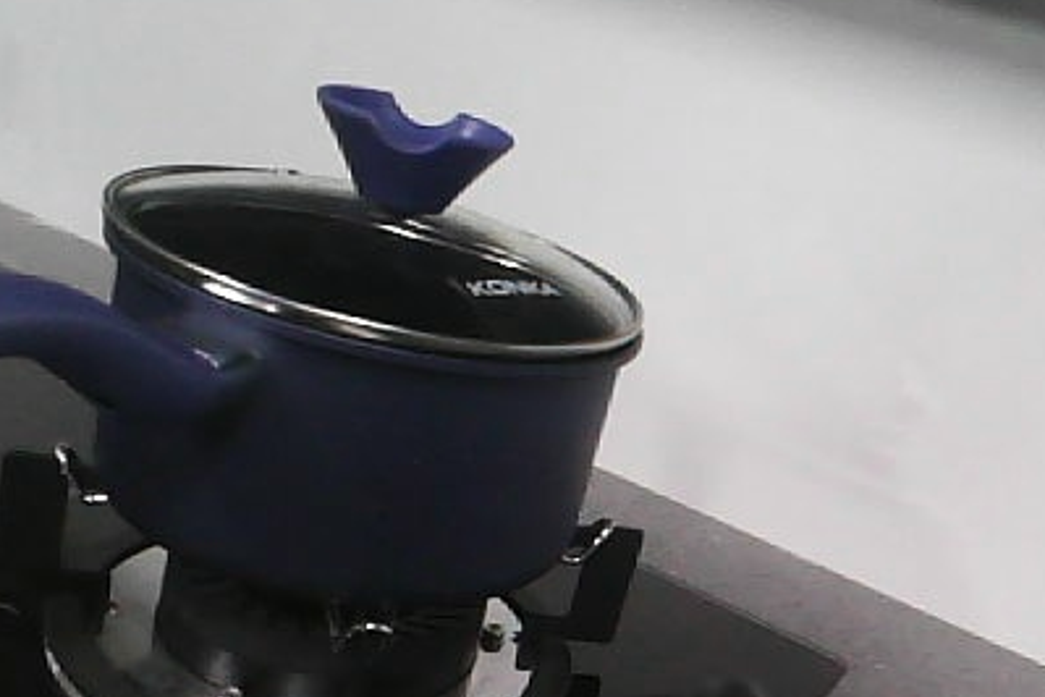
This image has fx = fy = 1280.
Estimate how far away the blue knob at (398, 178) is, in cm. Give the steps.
Real size ≈ 3.0 cm
Opposite edges: (389, 212), (415, 119)
Size in pixels = √((415 - 389)² + (212 - 119)²) = 97 px
Distance from the camera = focal length × real size / size in pixels = 1280 × 3.0 / 97 = 39.6 cm
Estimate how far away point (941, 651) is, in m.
0.605
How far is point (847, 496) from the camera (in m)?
0.653
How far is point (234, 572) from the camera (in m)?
0.370
